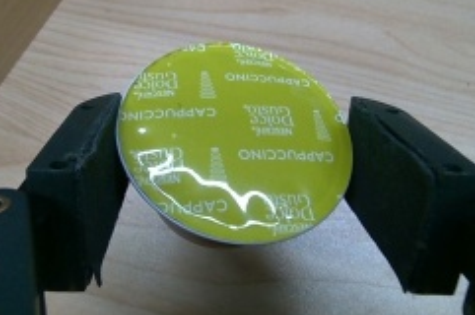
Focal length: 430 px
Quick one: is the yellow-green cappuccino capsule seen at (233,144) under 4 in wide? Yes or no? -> Yes.
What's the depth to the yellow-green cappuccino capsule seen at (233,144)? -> 81 mm.
